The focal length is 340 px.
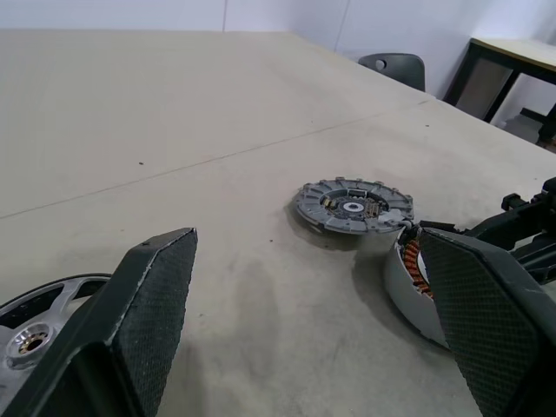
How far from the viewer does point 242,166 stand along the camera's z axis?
0.306 metres

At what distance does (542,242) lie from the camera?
0.203 m

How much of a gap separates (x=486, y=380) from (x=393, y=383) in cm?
11.3

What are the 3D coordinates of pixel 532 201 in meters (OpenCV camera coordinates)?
(0.169, -0.006, 0.226)

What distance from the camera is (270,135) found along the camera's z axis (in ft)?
1.198

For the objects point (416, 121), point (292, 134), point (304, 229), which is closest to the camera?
point (304, 229)

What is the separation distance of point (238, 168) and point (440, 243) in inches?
8.98

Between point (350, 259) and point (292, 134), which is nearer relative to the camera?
point (350, 259)

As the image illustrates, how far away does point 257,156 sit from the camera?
1.063ft

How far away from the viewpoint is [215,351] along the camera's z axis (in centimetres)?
16.7

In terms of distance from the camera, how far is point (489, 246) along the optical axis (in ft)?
0.259

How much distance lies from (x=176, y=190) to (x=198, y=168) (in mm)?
35

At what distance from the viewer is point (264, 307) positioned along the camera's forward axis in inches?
7.68

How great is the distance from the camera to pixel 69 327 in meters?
0.058

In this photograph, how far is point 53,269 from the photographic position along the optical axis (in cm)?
18.5

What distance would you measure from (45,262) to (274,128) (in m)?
0.257

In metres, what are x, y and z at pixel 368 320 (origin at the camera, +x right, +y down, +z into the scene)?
(0.053, 0.064, 0.200)

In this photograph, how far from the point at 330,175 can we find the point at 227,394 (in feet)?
0.713

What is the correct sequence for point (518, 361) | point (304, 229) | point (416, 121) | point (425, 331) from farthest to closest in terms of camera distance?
1. point (416, 121)
2. point (304, 229)
3. point (425, 331)
4. point (518, 361)

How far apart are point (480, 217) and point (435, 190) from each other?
47 millimetres

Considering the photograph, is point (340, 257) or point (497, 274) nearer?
point (497, 274)

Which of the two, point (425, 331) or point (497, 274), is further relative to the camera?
point (425, 331)

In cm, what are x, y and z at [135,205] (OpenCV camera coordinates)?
(-9.8, -0.3, 23.8)
